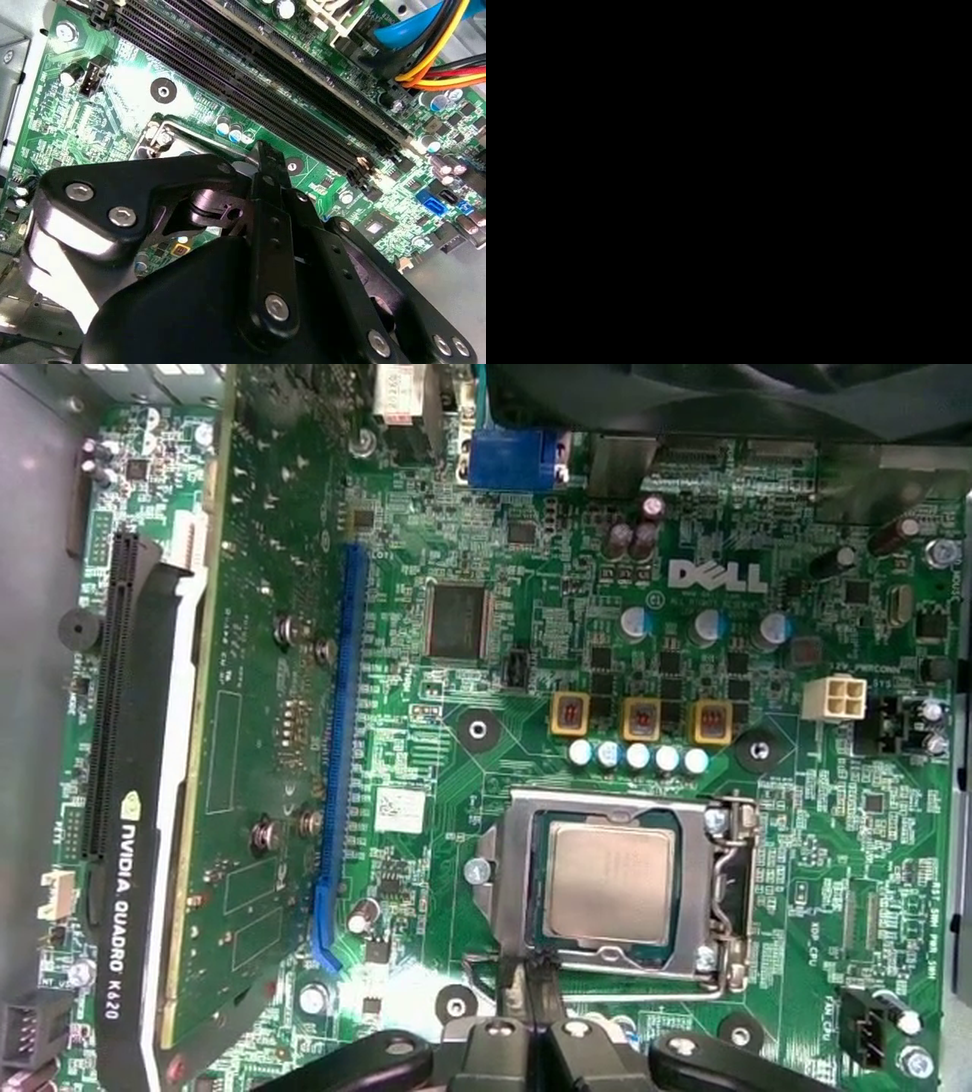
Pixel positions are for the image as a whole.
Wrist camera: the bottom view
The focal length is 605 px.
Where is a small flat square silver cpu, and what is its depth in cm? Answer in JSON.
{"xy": [608, 878], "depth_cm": 15.4}
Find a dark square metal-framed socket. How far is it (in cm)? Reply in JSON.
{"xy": [718, 894], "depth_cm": 15.5}
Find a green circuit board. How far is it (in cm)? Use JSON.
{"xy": [486, 683], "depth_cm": 16.4}
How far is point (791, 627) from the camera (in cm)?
15.9
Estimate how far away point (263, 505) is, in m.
0.109
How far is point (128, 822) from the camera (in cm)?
9.6
